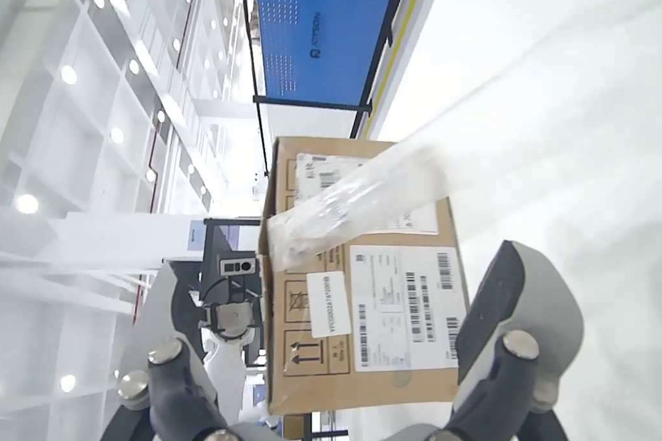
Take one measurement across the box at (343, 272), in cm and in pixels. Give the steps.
Real span ≈ 16.9 cm
Endpoints: (263, 277), (460, 265)
Apparent span = √((460 − 263)² + (277 − 265)²) = 197 px
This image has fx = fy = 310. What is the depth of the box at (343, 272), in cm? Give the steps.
Depth = focal length × real span / apparent span = 310 × 16.9 / 197 = 26.6 cm
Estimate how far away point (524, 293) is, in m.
0.079
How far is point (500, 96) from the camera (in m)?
0.221
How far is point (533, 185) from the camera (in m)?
0.194
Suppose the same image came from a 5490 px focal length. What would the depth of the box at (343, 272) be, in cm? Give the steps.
Depth = focal length × real span / apparent span = 5490 × 16.9 / 197 = 471.0 cm
